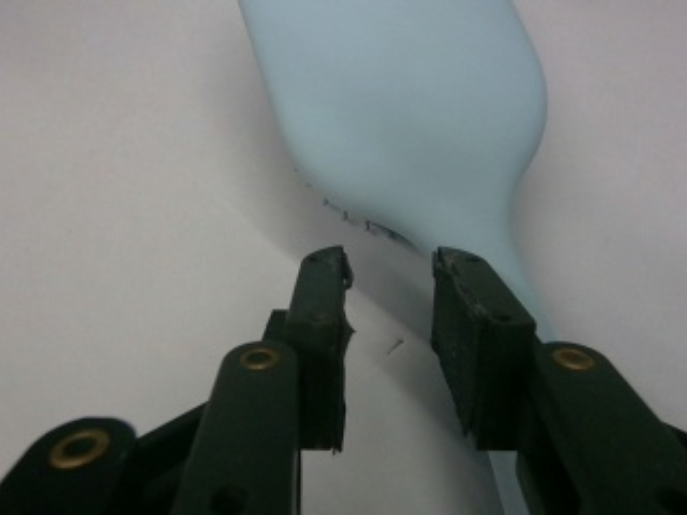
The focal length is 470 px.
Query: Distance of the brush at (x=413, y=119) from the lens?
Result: 0.114 m
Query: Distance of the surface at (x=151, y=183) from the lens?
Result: 0.159 m
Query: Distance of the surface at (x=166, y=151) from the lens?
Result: 0.162 m
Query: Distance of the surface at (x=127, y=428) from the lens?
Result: 0.061 m
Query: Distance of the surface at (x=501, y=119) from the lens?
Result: 0.115 m
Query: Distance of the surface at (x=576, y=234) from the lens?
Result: 0.139 m
